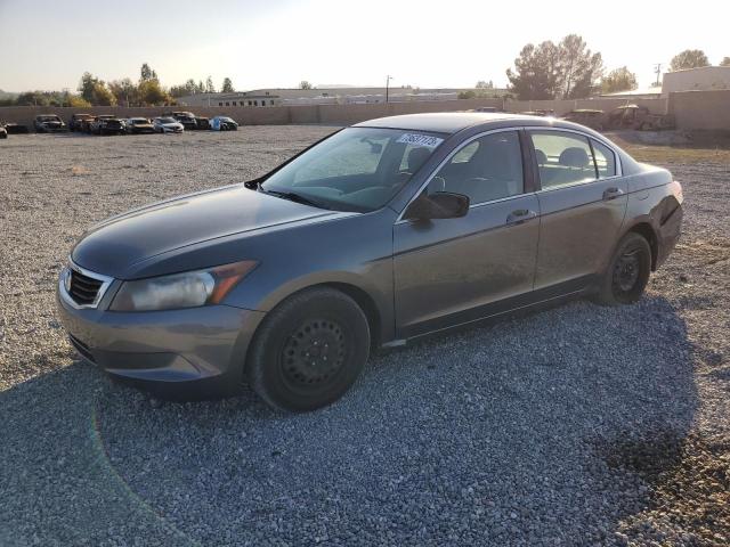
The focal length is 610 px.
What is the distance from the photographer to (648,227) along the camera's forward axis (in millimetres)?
5242

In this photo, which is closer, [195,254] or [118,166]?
[195,254]

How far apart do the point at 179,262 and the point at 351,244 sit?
38.0 inches

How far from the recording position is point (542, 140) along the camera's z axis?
463 cm

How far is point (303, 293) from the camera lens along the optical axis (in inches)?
133

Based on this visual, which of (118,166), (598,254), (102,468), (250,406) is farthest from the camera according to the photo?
(118,166)

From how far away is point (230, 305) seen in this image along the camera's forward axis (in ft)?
10.4

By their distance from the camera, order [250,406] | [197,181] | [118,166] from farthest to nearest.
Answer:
[118,166], [197,181], [250,406]

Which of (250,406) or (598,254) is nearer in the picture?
(250,406)

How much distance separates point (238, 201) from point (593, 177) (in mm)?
2808

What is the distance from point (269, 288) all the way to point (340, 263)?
1.47 ft

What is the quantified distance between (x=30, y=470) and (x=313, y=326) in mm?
1601

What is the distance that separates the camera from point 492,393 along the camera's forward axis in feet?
12.7

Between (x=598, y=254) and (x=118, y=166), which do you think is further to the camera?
(x=118, y=166)

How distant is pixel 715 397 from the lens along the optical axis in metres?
3.80

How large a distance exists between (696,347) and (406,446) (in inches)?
102

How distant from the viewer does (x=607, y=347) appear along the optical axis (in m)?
4.55

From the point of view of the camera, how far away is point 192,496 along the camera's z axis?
289cm

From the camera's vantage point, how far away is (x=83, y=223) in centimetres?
922

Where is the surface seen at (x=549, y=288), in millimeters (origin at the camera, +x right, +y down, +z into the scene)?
(1395, 117, 4590)

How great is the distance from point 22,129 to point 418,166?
48.4 metres

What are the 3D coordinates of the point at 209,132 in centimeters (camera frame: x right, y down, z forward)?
(-1127, -1020, 4388)

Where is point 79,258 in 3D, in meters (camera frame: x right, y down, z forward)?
(-1.69, -0.09, 3.58)
